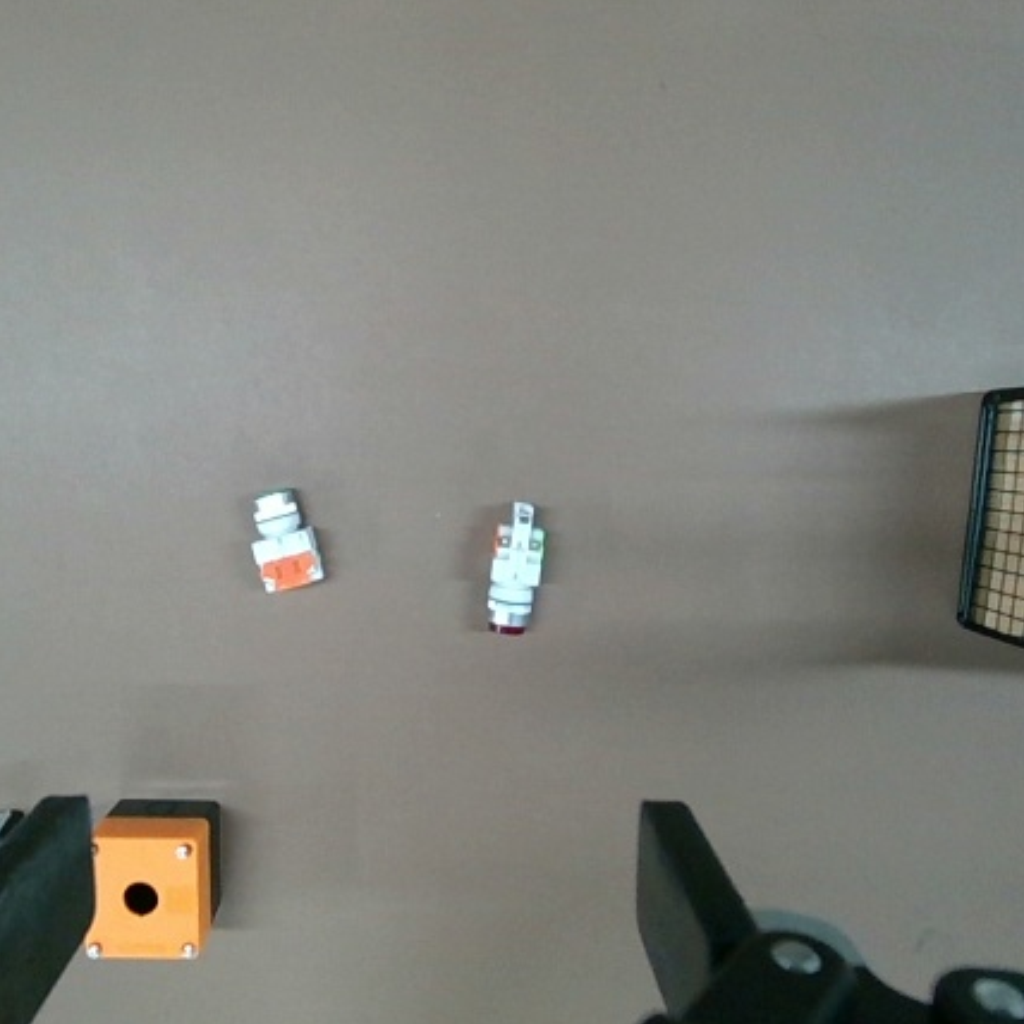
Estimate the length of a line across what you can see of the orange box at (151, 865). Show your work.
Physical size ≈ 8.9 cm
Opposite edges: (149, 961), (153, 813)
Size in the image = √((153 − 149)² + (961 − 813)²) = 148 px
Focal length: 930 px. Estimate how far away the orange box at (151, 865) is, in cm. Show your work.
Depth = focal length × physical size ÷ size in the image = 930 × 8.9 ÷ 148 = 55.9 cm
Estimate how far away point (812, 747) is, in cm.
62.4
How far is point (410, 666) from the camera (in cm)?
62.2
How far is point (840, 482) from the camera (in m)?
0.610
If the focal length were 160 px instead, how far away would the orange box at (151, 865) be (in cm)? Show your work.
Depth = focal length × physical size ÷ size in the image = 160 × 8.9 ÷ 148 = 9.6 cm
